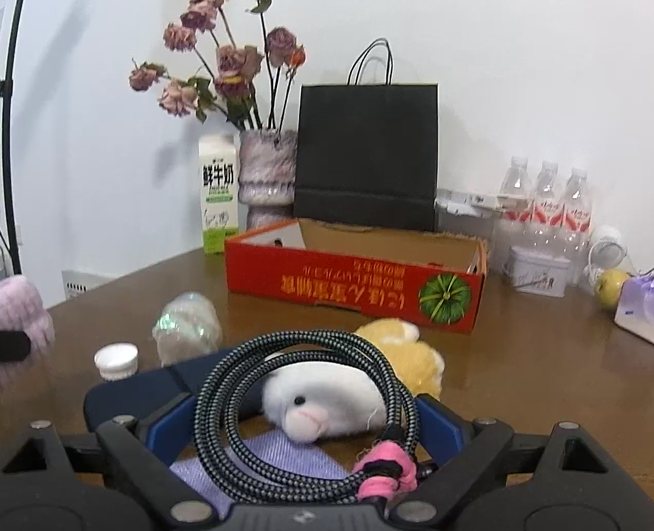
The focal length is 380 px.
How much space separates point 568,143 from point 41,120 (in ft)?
5.316

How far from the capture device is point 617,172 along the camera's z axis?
589 millimetres

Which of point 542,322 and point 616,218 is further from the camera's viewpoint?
point 616,218

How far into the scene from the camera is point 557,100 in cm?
60.3

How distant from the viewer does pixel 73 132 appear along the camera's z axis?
3.344 feet

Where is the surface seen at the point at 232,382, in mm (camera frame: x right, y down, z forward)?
(-38, 46, 144)

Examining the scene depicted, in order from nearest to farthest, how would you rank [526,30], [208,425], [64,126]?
[208,425]
[526,30]
[64,126]

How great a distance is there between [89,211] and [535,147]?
4.075 ft

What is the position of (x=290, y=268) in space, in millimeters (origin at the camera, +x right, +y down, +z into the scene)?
(-45, 4, 473)

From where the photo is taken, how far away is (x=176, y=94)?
60.8 centimetres

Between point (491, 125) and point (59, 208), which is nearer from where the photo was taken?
point (491, 125)

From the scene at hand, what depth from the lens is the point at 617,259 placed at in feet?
1.865

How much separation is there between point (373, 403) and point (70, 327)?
37.6 cm

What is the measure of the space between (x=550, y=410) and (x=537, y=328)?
189 mm

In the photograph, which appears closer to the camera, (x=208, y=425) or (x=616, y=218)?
(x=208, y=425)

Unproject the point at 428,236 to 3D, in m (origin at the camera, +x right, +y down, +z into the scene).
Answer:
(0.170, -0.051, 0.625)

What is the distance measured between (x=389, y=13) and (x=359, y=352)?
777 millimetres

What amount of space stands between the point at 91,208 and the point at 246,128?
68.3 centimetres

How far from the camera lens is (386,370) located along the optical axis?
0.144 meters

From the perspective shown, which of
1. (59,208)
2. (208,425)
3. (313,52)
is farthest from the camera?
(59,208)

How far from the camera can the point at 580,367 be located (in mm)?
336

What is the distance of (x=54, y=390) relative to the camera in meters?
0.260

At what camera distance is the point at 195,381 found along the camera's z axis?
0.247m
